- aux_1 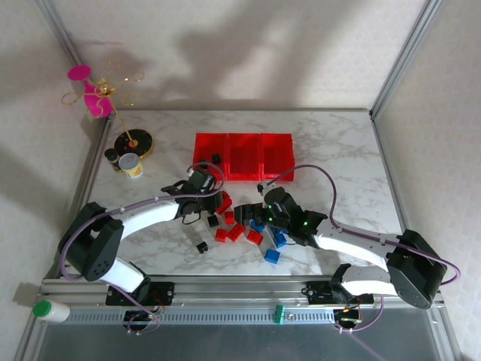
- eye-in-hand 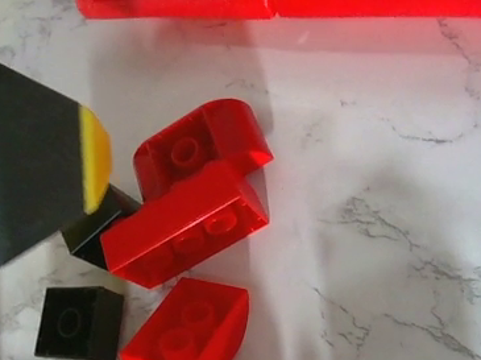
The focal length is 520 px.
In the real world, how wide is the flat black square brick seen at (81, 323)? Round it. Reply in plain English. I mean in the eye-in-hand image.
Something like 0.04 m.
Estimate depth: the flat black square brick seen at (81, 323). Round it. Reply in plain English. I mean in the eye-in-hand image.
0.23 m or so.
